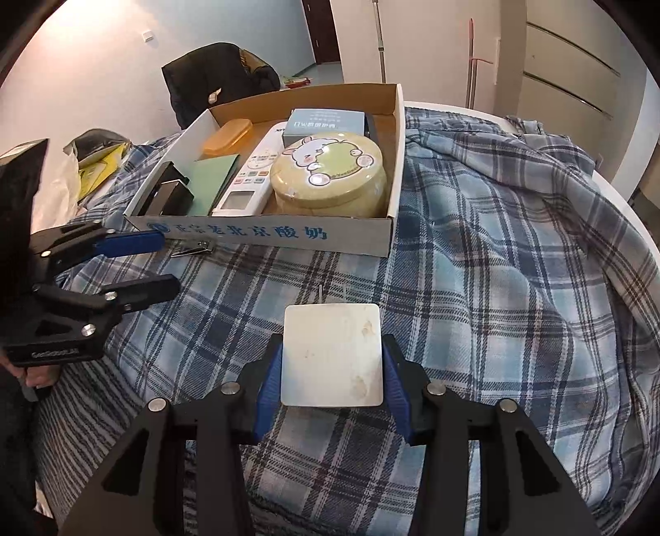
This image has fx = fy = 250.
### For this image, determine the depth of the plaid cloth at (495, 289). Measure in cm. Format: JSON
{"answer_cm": 12.6}

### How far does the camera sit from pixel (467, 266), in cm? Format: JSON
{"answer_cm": 14.0}

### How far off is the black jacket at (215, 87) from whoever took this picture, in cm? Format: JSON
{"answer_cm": 99.2}

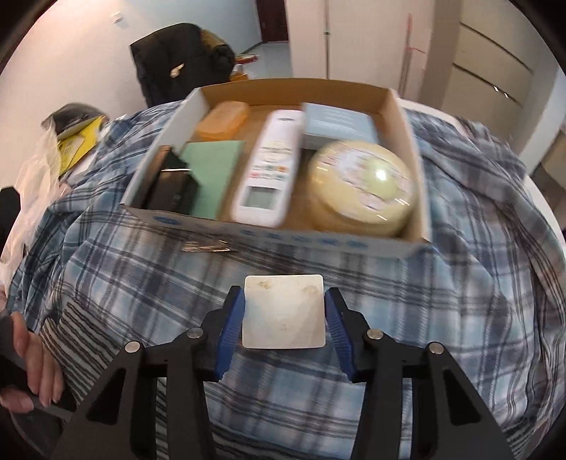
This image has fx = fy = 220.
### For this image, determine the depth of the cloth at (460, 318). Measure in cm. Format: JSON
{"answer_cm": 11.7}

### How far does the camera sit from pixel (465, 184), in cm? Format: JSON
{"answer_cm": 17.3}

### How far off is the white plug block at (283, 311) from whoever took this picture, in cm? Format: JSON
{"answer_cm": 12.3}

